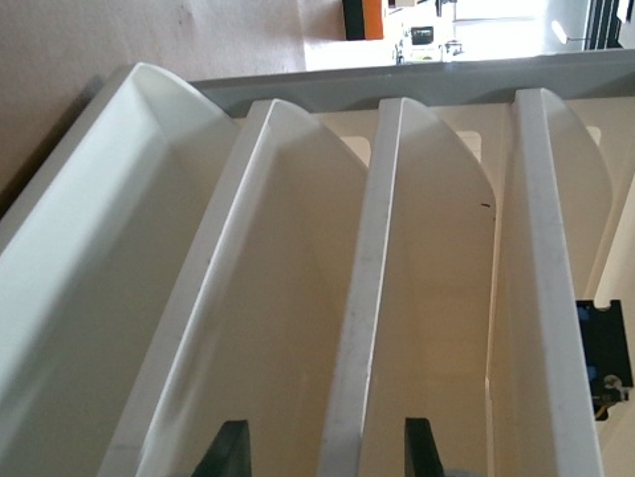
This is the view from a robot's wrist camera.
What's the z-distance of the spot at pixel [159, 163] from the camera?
28.8 centimetres
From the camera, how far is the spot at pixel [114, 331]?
25.0 centimetres
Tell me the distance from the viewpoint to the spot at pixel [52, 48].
24.3 centimetres
